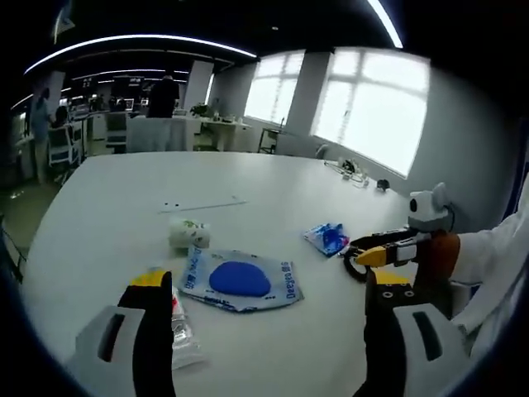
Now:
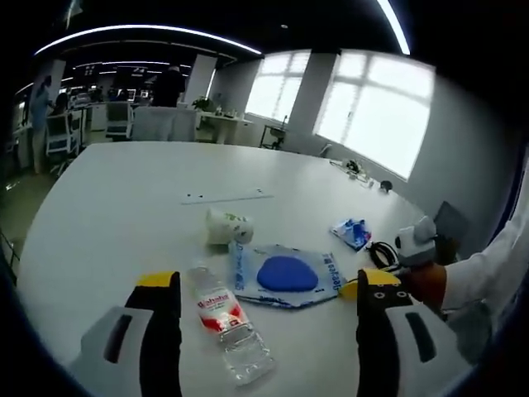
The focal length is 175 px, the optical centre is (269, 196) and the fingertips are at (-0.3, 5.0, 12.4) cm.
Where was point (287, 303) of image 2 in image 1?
[231, 305]
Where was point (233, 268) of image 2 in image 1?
[187, 269]
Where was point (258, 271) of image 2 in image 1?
[210, 274]
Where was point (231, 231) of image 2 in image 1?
[188, 237]
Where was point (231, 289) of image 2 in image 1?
[180, 287]
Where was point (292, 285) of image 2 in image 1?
[241, 290]
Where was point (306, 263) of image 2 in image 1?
[261, 270]
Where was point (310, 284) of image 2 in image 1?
[261, 290]
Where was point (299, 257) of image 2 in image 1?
[255, 264]
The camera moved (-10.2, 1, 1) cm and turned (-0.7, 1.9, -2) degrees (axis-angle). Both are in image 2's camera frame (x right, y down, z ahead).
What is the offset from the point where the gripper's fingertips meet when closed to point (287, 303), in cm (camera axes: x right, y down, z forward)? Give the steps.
In image 1: (231, 305)
Lens distortion: too large to triangulate
Estimated depth: about 22.8 cm
Right of the camera: about 2.7 cm
Down from the camera: about 16.2 cm
From the fingertips = (right, down, depth) - fingertips = (2.7, 16.2, 22.8) - (-0.3, 5.0, 12.4) = (3.0, 11.2, 10.4) cm
Would the fingertips close on that exact spot? no
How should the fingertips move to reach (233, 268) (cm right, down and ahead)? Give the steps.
In image 1: (187, 269)
Lens distortion: too large to triangulate
Estimated depth: about 24.6 cm
Right of the camera: about -5.4 cm
Down from the camera: about 11.0 cm
From the fingertips = (right, down, depth) - fingertips = (-5.4, 11.0, 24.6) - (-0.3, 5.0, 12.4) = (-5.1, 6.0, 12.2) cm
Would the fingertips close on that exact spot? no
